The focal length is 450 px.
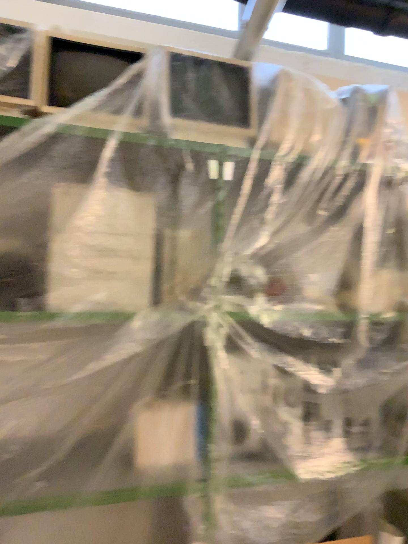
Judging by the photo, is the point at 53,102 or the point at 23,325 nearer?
the point at 23,325

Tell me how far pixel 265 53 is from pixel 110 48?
122cm

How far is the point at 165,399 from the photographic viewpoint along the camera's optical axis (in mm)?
2002

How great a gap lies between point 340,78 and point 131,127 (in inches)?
53.8

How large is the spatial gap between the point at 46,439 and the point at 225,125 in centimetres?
138

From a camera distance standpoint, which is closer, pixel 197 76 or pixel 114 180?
pixel 114 180

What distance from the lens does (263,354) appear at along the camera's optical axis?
181cm

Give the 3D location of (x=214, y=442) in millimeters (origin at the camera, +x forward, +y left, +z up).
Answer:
(1859, -47, -721)

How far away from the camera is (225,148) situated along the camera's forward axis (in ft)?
5.87

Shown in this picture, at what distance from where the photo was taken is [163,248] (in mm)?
1745

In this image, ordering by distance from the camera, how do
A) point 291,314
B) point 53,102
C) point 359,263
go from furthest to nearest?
point 359,263 → point 291,314 → point 53,102

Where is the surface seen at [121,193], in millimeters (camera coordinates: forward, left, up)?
(1655, 299, 265)

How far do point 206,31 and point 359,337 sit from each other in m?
1.80

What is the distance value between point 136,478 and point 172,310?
68 centimetres

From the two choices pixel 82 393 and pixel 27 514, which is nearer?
pixel 27 514

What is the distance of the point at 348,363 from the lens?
6.02ft

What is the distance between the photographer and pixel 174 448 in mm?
1902

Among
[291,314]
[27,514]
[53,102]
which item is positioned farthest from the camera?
[291,314]

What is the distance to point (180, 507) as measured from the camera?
167 centimetres

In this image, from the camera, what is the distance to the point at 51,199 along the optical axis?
1613 mm

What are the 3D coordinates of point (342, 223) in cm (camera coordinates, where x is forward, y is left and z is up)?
(190, -58, 18)

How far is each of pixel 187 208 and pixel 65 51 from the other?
0.79 metres

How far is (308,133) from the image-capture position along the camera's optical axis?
1978 millimetres
